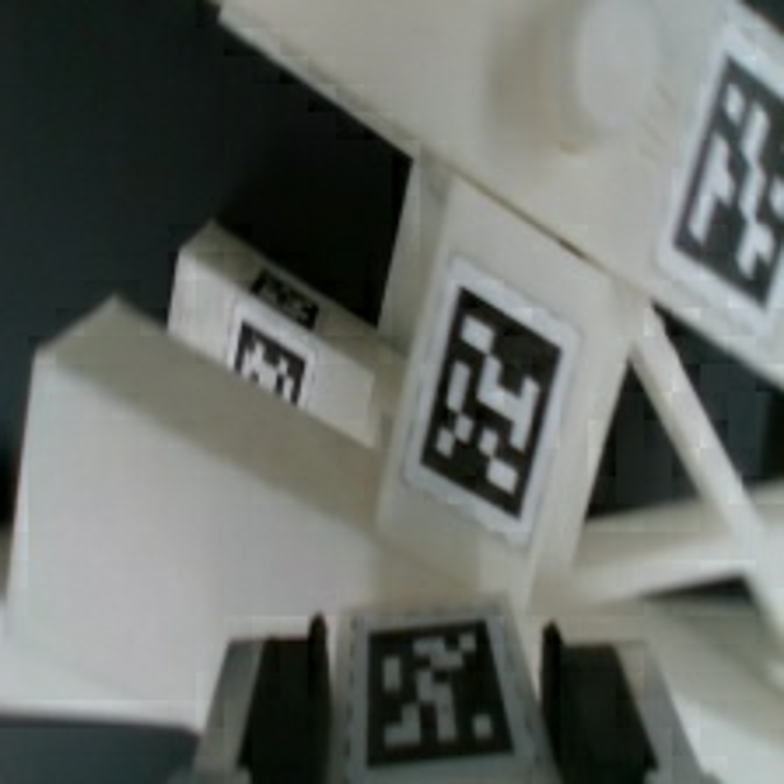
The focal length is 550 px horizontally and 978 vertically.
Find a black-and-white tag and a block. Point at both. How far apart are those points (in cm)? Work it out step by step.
Black-and-white tag: pixel (498, 365), depth ≈ 9.6 cm
Block: pixel (173, 509), depth ≈ 9.9 cm
Difference in the image plane ≈ 6.0 cm
Depth difference = 9.9 - 9.6 = 0.3 cm
Straight-line distance = √(difference in the image plane² + depth difference²) = √(6.0² + 0.3²) = 6.0 cm
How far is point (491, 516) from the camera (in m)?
0.10
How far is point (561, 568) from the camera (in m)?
0.11
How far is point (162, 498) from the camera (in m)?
0.10
